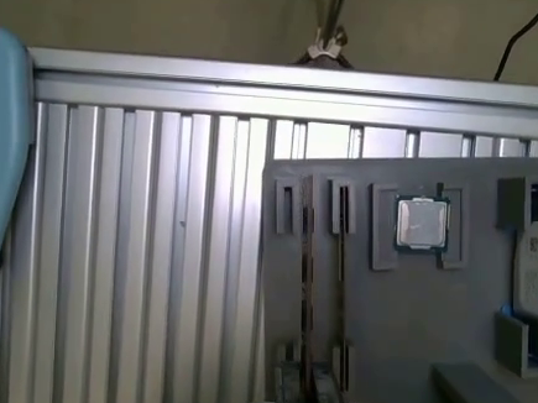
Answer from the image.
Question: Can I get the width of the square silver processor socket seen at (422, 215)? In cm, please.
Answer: About 3.4 centimeters, judging by the image.

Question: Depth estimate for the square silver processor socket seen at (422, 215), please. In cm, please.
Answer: 32.2 centimeters, roughly.

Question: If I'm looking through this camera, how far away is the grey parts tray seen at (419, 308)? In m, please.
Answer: I'd say 0.337 meters.

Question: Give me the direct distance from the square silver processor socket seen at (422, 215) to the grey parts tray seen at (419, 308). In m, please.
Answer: About 0.066 meters, straight-line.

